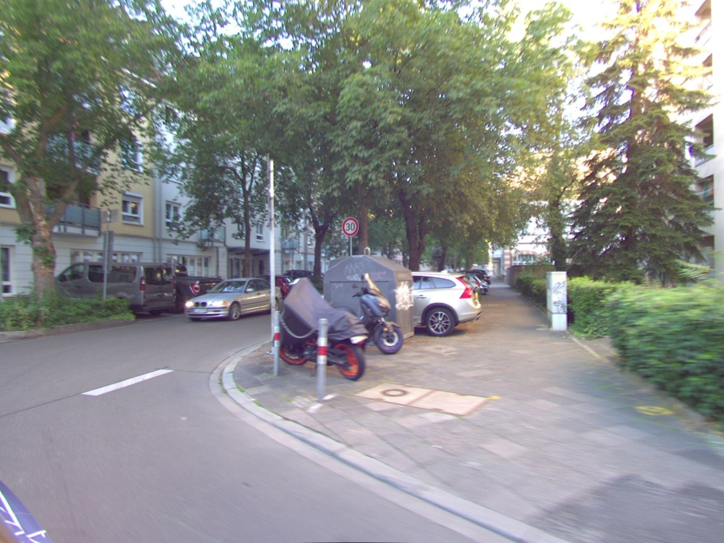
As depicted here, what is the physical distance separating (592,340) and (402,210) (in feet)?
65.4

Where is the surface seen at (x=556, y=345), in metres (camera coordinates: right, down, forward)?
(3.82, 1.40, 8.92)

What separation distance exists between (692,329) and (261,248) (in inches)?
1379

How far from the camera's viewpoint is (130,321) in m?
15.0

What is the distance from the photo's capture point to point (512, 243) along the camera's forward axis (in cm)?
1804

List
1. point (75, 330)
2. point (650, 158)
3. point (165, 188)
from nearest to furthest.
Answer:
point (75, 330)
point (650, 158)
point (165, 188)

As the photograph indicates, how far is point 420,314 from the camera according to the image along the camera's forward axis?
10.8 meters

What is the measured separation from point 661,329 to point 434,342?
190 inches

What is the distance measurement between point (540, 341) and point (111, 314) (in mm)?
12883

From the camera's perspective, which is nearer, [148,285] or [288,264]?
[148,285]

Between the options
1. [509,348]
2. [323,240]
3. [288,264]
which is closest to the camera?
[509,348]

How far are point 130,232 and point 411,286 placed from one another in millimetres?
19444

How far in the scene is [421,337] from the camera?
1008cm

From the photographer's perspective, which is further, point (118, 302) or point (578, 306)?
point (118, 302)

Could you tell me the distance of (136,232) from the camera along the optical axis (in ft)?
79.1

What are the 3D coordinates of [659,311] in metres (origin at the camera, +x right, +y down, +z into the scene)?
(3.24, 0.42, 4.94)

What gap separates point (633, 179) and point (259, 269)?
28.8 meters

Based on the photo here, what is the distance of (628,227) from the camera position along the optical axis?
18.6 m

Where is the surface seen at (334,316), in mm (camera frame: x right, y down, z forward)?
(-336, 540, 5501)

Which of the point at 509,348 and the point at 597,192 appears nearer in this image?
the point at 509,348

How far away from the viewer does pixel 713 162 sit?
21229mm

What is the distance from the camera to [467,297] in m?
10.5

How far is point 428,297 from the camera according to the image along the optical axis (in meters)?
10.7
